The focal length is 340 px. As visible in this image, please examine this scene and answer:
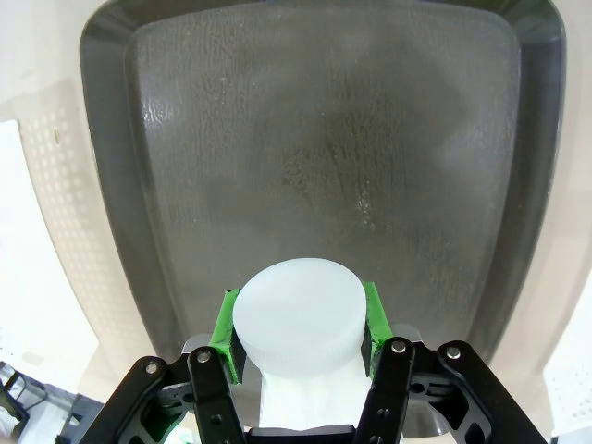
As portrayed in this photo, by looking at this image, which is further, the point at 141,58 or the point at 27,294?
the point at 27,294

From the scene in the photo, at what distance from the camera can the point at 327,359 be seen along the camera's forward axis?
0.11 m

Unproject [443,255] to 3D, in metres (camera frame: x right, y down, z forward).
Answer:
(0.097, 0.017, 0.208)

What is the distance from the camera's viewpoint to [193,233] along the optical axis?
23.0 centimetres

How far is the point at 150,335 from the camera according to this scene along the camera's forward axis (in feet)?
0.84

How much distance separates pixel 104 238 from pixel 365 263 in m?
0.21

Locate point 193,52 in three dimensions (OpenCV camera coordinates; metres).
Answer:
(-0.060, -0.105, 0.172)

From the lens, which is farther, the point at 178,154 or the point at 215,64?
the point at 178,154

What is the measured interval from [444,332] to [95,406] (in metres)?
2.76

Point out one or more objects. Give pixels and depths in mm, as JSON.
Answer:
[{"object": "tray", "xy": [351, 139], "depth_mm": 184}]

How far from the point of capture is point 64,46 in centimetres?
18.0

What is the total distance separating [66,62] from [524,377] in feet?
1.60

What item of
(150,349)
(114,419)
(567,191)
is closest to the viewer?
(114,419)

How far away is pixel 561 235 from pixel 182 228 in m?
0.28

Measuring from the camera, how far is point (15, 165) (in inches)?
9.04

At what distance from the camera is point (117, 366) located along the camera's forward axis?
34.5 centimetres

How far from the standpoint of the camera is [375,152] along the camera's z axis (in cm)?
18.6

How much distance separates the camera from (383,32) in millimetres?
154
